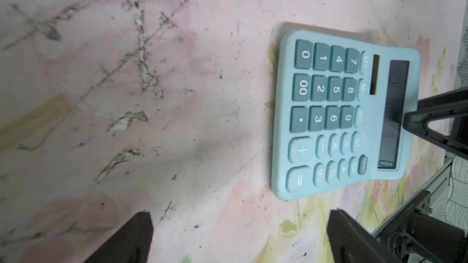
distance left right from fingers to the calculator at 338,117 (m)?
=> right 0.079
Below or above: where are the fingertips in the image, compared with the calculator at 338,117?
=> below
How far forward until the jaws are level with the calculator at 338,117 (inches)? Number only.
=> 3.1
